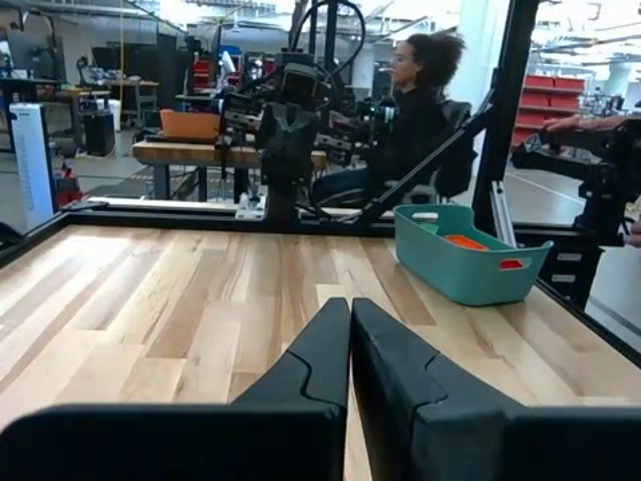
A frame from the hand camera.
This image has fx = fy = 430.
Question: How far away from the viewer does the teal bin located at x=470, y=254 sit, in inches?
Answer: Around 20.6 inches

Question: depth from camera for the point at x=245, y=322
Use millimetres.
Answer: Around 473 millimetres

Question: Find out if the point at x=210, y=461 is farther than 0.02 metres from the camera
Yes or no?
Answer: Yes

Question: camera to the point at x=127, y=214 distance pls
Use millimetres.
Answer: Around 759 millimetres

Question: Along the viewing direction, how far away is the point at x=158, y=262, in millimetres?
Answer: Around 610 millimetres

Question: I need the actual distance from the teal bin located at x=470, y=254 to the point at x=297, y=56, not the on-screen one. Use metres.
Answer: Around 0.360 metres

